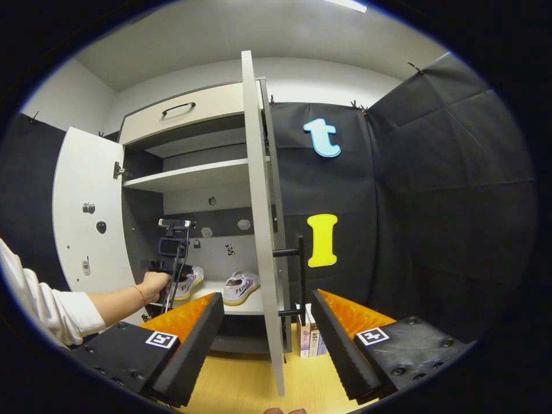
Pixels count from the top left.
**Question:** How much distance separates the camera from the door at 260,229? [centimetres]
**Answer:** around 17.8 centimetres

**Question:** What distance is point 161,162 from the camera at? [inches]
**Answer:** around 27.8 inches

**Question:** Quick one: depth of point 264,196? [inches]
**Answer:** around 7.1 inches

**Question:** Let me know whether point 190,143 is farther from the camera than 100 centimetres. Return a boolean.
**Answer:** false

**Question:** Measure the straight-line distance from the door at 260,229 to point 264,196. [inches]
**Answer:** around 1.5 inches

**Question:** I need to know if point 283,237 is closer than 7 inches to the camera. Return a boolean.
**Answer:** false

